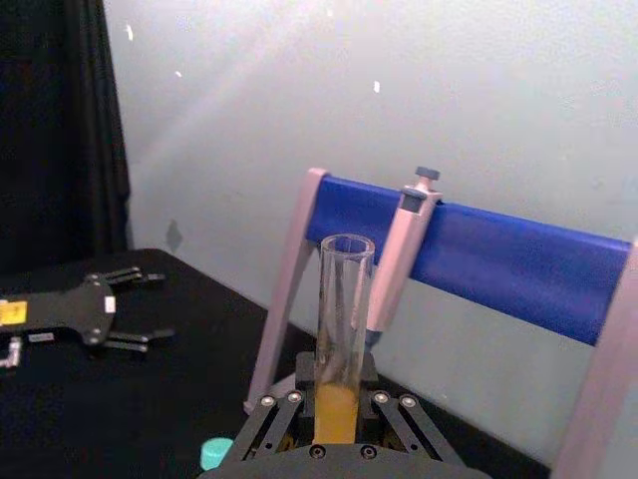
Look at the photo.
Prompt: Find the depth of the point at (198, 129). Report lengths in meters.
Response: 0.707 meters.

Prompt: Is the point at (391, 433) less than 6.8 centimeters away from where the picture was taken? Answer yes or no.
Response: No.

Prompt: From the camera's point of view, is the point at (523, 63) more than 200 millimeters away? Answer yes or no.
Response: Yes.

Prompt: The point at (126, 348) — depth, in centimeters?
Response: 35.6 centimeters.

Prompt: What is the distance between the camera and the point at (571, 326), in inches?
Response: 9.9 inches.

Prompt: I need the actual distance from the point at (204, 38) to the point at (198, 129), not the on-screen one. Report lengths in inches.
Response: 5.9 inches.

